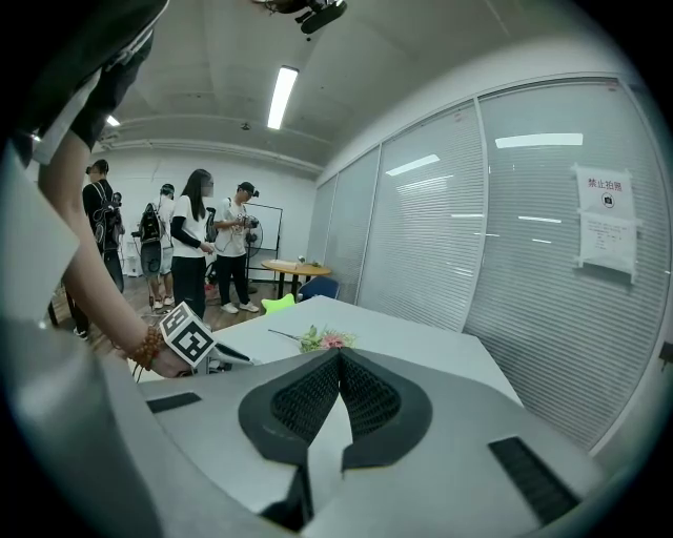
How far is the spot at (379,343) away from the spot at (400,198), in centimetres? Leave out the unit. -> 124.1
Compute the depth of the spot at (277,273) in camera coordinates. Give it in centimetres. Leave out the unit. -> 357.4
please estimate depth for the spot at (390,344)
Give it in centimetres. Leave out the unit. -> 59.8
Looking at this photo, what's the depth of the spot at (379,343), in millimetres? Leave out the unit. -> 597
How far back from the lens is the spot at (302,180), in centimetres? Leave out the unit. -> 332.9
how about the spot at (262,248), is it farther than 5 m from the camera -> no
